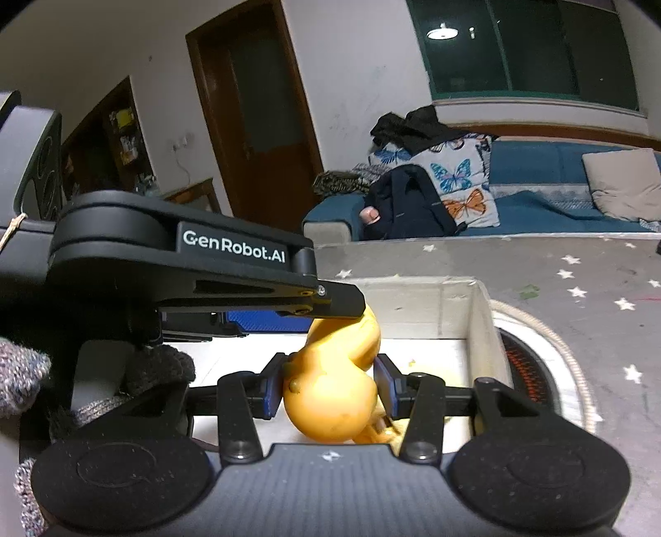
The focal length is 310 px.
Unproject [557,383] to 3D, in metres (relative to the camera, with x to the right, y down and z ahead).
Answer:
(0.197, 0.083, 0.202)

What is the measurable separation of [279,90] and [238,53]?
534 millimetres

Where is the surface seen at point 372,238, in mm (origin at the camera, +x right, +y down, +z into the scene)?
(172, -196, 1231)

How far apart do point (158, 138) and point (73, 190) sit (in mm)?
2153

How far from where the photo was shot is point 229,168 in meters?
2.155

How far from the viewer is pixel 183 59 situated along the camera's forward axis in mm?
1725

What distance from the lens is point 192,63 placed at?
1717 mm

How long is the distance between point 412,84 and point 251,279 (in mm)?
1897

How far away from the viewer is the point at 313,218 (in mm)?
1261

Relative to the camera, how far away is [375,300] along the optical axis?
0.943 feet

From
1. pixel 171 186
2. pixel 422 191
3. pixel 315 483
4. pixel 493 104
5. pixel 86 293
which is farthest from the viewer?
pixel 171 186

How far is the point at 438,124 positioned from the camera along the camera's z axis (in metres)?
1.383

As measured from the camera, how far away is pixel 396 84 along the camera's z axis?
150.3 centimetres

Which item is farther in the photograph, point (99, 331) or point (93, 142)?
point (93, 142)

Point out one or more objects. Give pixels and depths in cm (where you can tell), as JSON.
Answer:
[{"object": "box", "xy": [479, 314], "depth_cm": 23.1}, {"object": "round white-rimmed disc", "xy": [533, 355], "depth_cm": 23.8}, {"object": "fluffy yellow toy", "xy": [411, 364]}]

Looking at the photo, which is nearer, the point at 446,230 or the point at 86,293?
the point at 86,293

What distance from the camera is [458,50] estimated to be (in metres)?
1.670

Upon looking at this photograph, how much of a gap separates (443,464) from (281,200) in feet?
7.968
